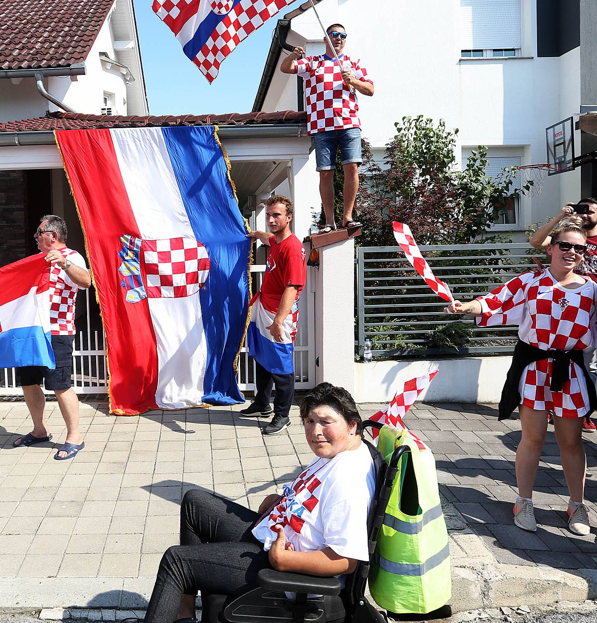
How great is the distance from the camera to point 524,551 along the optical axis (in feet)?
13.7

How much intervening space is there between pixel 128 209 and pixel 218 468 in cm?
278

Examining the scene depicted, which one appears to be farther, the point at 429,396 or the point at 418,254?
the point at 429,396

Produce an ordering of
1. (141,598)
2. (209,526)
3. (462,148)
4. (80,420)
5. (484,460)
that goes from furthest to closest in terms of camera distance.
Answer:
(462,148), (80,420), (484,460), (141,598), (209,526)

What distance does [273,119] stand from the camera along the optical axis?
732cm

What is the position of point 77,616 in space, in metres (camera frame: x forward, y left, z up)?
(3.69, 1.08, -1.49)

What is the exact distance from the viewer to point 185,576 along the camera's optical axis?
2840 millimetres

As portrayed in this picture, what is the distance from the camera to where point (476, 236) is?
10.6 meters

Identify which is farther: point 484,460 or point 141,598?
point 484,460

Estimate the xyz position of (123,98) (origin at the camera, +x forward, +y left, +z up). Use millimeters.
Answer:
(18375, 4389, 5343)

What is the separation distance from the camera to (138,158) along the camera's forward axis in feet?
23.2

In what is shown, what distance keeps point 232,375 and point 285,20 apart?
7700 mm

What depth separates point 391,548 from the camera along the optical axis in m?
2.86

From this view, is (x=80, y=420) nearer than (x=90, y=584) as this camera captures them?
No

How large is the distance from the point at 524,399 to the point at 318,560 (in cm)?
216

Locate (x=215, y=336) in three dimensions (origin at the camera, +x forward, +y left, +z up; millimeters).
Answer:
(7156, 803, -241)

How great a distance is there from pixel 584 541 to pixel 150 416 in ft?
13.8

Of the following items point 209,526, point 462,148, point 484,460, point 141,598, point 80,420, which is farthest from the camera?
point 462,148

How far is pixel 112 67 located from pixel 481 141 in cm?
898

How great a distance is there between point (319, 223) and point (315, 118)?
3.29 m

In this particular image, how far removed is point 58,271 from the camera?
19.8ft

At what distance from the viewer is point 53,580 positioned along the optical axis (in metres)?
3.93

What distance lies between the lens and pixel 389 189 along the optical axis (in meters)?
10.9
